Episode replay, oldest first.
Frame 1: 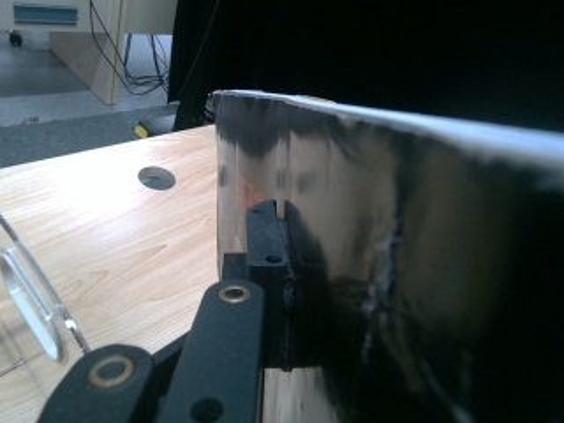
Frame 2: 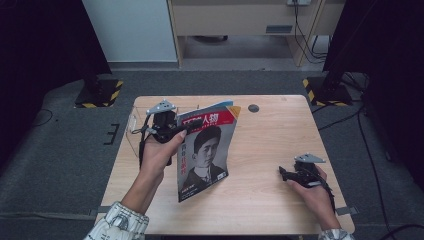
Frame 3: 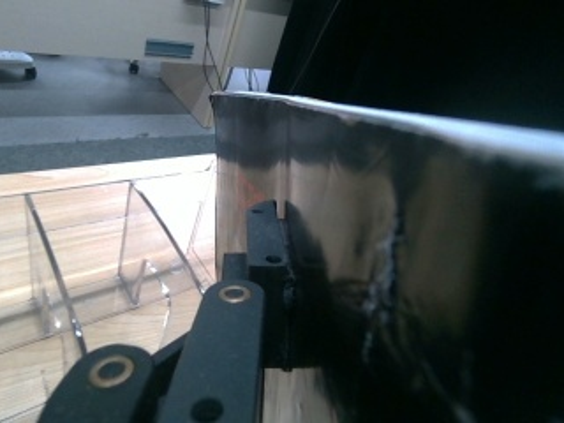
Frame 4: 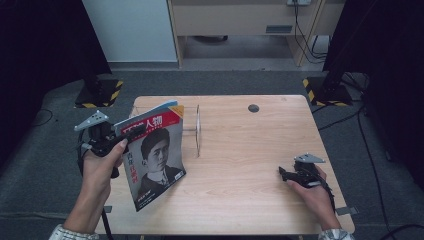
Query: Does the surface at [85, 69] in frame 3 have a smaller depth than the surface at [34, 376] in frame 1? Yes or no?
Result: No
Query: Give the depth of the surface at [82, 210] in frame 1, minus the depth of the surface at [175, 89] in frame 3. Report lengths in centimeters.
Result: -166.3 centimeters
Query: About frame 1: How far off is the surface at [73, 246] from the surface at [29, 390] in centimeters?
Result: Roughly 14.7 centimeters
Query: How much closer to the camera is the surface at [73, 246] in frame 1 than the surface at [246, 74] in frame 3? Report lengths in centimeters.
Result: 170.1 centimeters
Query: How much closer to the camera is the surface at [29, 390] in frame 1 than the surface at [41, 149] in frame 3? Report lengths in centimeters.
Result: 109.4 centimeters
